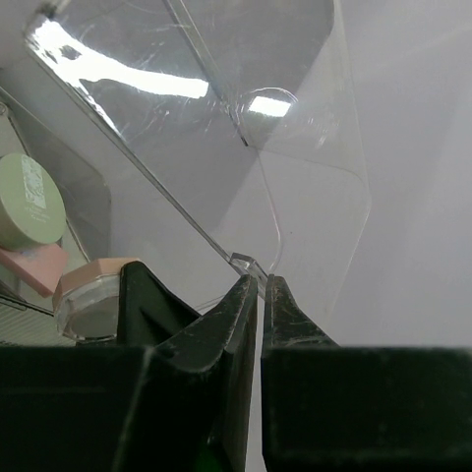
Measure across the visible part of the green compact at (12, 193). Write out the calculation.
Real size: about 6.9 cm
Endpoints: (2, 157), (29, 248)
Size in pixels = sqrt((29 - 2)^2 + (248 - 157)^2) = 95 px
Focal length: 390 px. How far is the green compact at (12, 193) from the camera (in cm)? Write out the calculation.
Depth = focal length * real size / size in pixels = 390 * 6.9 / 95 = 28.3 cm
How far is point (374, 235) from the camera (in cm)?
64.7
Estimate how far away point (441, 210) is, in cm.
63.8
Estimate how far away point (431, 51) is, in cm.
58.8
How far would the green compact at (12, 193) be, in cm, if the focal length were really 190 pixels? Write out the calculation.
Depth = focal length * real size / size in pixels = 190 * 6.9 / 95 = 13.8 cm
